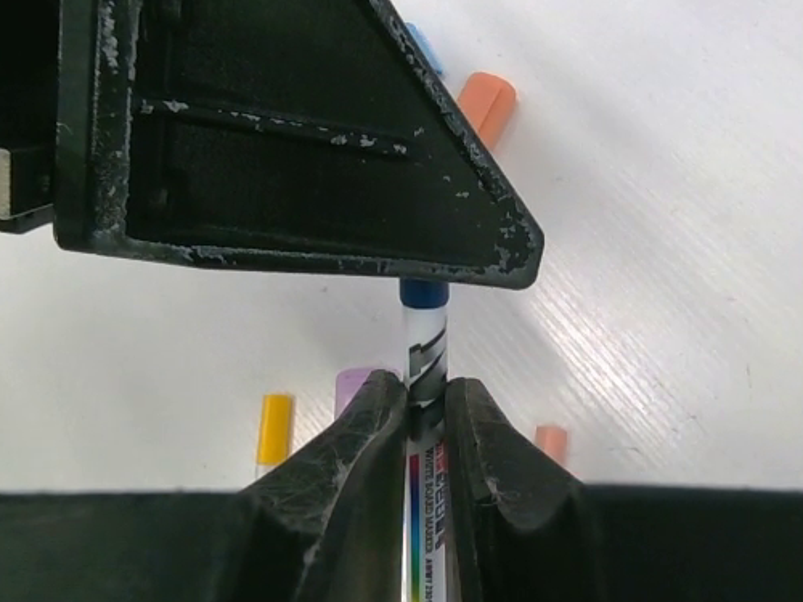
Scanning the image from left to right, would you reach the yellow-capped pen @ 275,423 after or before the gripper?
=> Before
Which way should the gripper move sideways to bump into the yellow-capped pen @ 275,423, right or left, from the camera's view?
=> Left
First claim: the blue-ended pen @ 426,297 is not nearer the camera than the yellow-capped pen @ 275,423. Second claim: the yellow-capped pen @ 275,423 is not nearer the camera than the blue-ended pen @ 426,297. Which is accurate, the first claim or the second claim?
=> The second claim
